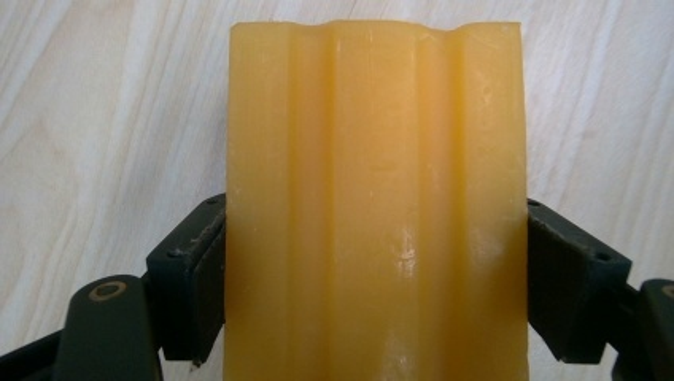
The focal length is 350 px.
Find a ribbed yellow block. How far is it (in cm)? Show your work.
Position in the image: (375, 275)
Endpoints: (228, 201), (525, 201)
Size in the image = 525 - 228 = 297 px
True size ~ 6.7 cm
Distance = focal length * true size / size in the image = 350 * 6.7 / 297 = 7.9 cm
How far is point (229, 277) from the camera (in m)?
0.077
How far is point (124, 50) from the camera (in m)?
0.119
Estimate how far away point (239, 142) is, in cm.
7.8
